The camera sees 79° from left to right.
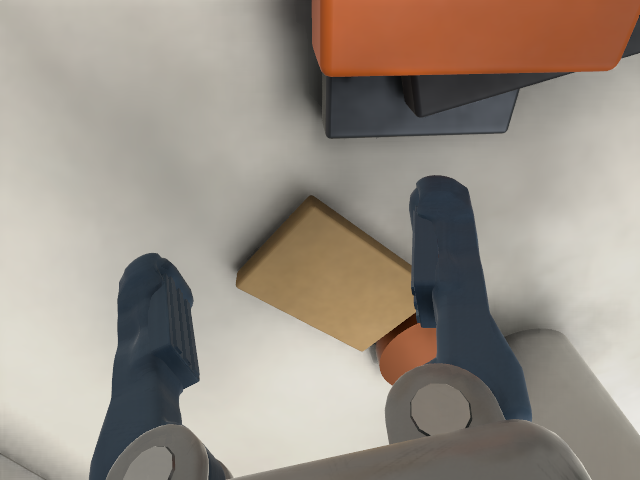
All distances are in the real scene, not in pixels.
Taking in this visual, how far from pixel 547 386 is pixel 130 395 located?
223 mm

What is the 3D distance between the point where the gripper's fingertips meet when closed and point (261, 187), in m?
0.06

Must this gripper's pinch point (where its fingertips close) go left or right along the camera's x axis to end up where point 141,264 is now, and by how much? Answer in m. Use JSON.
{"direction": "left", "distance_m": 0.043}

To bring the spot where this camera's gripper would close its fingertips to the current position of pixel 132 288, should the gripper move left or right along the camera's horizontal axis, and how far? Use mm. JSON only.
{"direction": "left", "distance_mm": 44}

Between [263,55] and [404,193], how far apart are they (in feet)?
0.28

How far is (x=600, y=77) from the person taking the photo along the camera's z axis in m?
0.16

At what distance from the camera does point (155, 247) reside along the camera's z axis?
187 mm

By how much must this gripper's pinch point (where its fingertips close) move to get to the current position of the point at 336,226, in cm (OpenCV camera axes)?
(1.6, -0.7, 5.1)

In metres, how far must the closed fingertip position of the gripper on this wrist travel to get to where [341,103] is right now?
0.05

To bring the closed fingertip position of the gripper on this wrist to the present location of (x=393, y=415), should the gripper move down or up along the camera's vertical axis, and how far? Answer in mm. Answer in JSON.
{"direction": "down", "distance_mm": 28}

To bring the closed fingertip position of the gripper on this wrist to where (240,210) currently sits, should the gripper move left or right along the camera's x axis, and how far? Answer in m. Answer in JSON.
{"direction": "left", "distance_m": 0.028}

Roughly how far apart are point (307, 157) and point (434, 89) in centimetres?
6.2

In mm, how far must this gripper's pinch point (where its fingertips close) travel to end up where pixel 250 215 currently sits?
64

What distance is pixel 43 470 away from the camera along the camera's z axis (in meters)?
0.30

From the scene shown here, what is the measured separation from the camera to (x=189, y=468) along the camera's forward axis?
65mm

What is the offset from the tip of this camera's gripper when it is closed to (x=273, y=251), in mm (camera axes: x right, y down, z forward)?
(-13, 5, 57)

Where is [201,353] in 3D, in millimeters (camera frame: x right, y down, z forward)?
(-72, 69, 237)

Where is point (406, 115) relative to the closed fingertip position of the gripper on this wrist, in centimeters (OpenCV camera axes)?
(3.9, -4.6, 1.7)

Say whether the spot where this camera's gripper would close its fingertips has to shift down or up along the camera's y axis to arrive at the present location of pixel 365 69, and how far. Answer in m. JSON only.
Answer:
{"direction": "up", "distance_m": 0.044}

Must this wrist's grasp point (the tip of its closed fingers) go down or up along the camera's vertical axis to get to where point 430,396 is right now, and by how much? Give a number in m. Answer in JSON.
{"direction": "down", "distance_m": 0.025}
